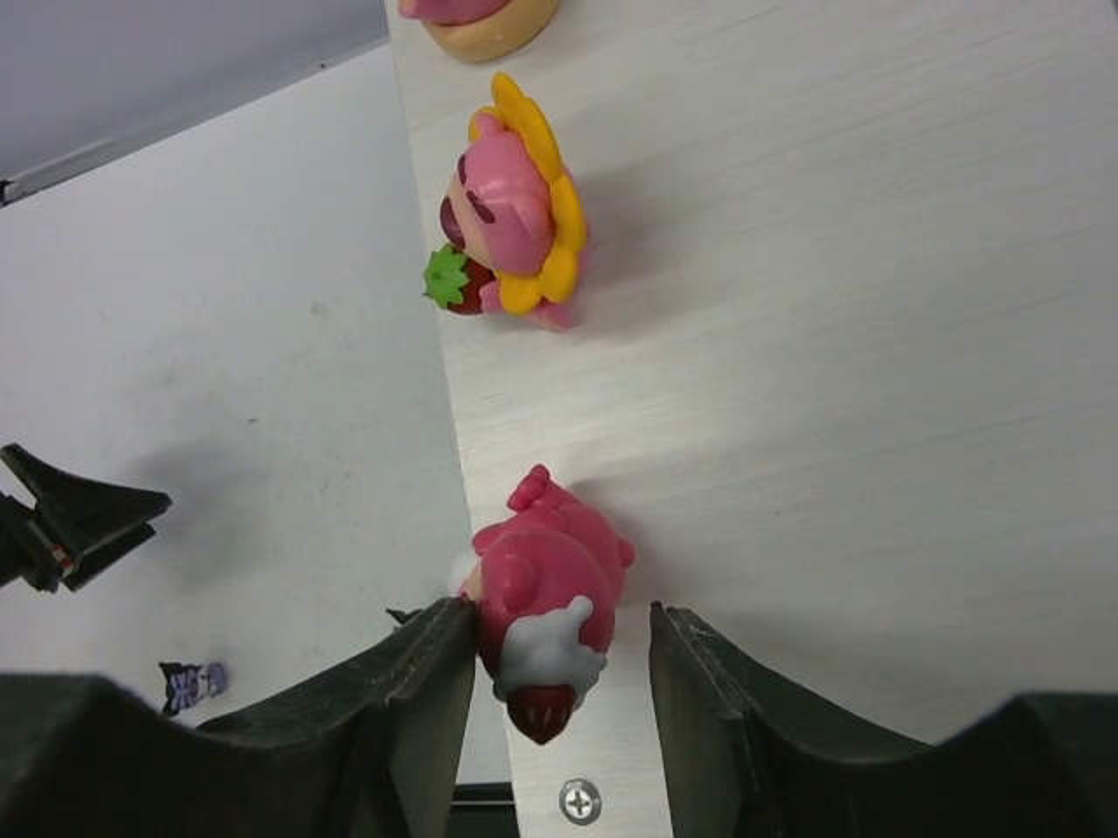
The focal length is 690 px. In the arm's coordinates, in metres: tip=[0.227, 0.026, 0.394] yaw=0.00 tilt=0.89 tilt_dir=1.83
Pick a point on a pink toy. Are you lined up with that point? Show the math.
Pink toy: pixel (545, 585)
Going straight down, the gripper lands at: (541, 503)
Error right in the picture: about 0.008 m
Error up in the picture: about -0.012 m
Picture right, in the arm's axes = (cos(yaw), sin(yaw)) = (cos(0.00), sin(0.00)) = (1.000, 0.000)
Picture up, in the arm's axes = (-sin(yaw), cos(yaw)) = (0.000, 1.000)
Move = error right * picture right + error up * picture up = 0.008 * (1.000, 0.000) + (-0.012) * (0.000, 1.000) = (0.008, -0.012) m
Goal = tip + move = (0.227, 0.026) + (0.008, -0.012) = (0.235, 0.014) m
Distance to move = sqrt(0.008^2 + (-0.012)^2) = 0.014 m
Lined up (within 0.02 m)? 0.014 < 0.02, so yes
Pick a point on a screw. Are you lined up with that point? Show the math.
Screw: pixel (579, 802)
Going straight down, the gripper lands at: (541, 503)
Error right in the picture: about -0.001 m
Error up in the picture: about -0.086 m
Picture right, in the arm's axes = (cos(yaw), sin(yaw)) = (cos(0.00), sin(0.00)) = (1.000, 0.000)
Picture up, in the arm's axes = (-sin(yaw), cos(yaw)) = (0.000, 1.000)
Move = error right * picture right + error up * picture up = -0.001 * (1.000, 0.000) + (-0.086) * (0.000, 1.000) = (-0.001, -0.086) m
Goal = tip + move = (0.227, 0.026) + (-0.001, -0.086) = (0.226, -0.060) m
Distance to move = sqrt((-0.001)^2 + (-0.086)^2) = 0.086 m
Lined up (within 0.02 m)? 0.086 >= 0.02, so no
